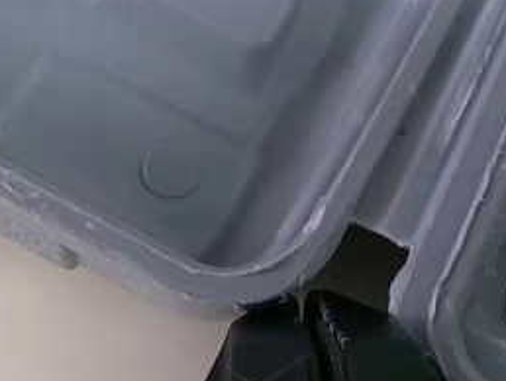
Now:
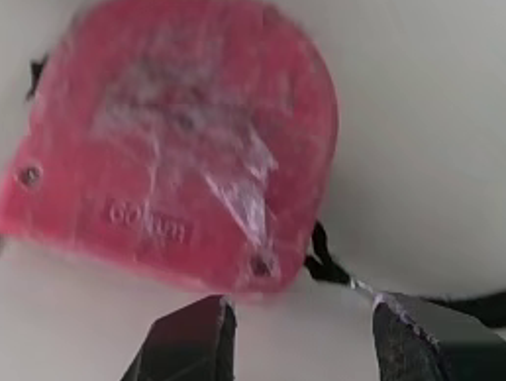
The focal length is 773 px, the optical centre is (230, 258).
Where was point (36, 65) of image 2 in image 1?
out of view
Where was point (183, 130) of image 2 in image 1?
out of view
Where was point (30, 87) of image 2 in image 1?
out of view
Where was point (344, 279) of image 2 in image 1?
out of view
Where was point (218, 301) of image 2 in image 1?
on the gripper
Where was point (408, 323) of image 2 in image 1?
on the gripper
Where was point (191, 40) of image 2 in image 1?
out of view
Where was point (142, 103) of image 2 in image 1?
out of view
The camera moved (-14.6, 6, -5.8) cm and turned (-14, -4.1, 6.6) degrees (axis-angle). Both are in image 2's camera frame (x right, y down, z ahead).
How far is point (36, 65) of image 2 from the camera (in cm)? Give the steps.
In image 1: out of view, so can't triangulate
Estimated depth ≈ 15.4 cm
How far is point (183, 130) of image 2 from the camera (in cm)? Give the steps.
In image 1: out of view, so can't triangulate
Estimated depth ≈ 13.7 cm
